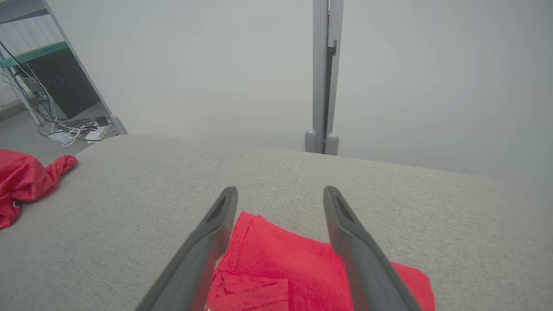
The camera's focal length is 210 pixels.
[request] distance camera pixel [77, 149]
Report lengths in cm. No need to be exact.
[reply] 130 cm
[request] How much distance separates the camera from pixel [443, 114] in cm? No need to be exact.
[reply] 53 cm
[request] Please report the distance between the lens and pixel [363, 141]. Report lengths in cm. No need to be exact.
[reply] 66 cm
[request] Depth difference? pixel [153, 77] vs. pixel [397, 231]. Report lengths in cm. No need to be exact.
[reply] 52 cm
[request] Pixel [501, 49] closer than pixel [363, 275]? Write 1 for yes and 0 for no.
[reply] 0
